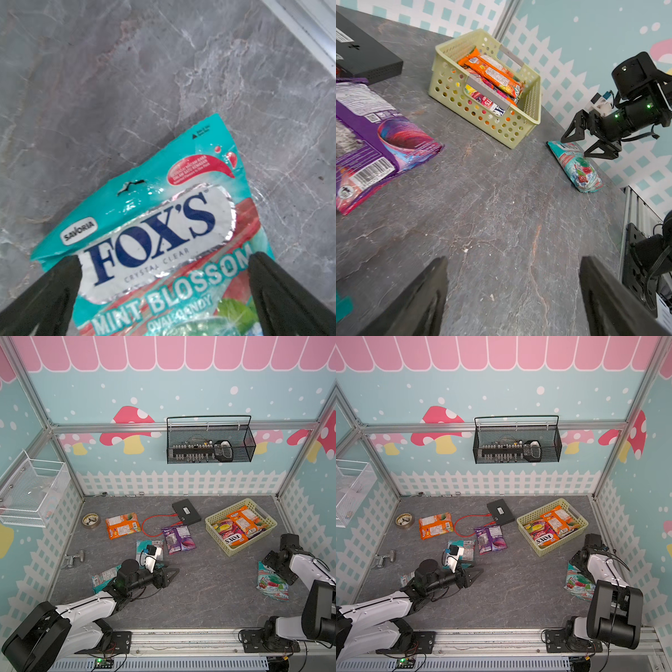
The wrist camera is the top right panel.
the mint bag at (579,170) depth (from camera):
448mm.
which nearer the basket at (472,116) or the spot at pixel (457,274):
The spot at pixel (457,274).
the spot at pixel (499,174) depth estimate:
332mm.
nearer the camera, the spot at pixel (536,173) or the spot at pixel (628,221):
The spot at pixel (536,173).
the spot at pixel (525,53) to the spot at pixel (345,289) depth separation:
571mm.
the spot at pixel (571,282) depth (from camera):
277mm.
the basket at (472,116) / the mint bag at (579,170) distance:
275mm.
